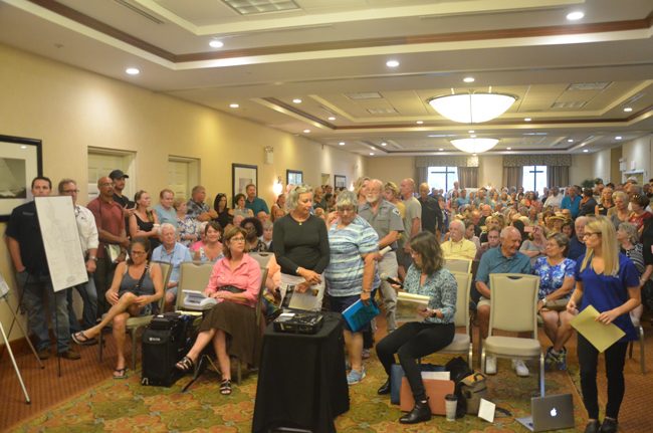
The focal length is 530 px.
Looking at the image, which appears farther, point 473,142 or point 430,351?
point 473,142

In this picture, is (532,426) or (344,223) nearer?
(532,426)

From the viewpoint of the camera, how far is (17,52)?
17.1ft

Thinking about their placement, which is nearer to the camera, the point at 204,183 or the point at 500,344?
the point at 500,344

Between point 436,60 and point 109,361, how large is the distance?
4.51 metres

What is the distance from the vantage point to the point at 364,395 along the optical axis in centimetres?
410

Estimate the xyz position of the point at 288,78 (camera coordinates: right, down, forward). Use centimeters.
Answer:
(-47, -173, 668)

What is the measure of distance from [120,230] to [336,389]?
3.52 meters

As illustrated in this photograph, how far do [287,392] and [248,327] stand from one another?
1.06 metres

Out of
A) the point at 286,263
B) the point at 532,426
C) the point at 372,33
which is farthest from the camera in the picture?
the point at 372,33

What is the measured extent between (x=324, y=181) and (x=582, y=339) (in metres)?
13.2

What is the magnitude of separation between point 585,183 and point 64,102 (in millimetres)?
15836

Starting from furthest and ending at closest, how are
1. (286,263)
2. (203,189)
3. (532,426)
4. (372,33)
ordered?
(203,189) > (372,33) > (286,263) > (532,426)

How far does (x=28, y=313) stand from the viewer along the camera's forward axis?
517 centimetres

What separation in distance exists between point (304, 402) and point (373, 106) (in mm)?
8153

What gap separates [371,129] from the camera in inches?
505

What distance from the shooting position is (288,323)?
3.42 metres

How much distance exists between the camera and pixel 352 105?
414 inches

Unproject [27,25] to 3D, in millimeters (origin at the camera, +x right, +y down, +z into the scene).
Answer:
(-2549, -1628, 4539)

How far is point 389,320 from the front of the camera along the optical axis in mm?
5301

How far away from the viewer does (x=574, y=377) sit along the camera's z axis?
4504mm

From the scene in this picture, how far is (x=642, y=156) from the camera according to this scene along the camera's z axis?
13.8 m

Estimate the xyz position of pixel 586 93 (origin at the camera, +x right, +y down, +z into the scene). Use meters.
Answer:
(4.55, -2.15, 9.33)
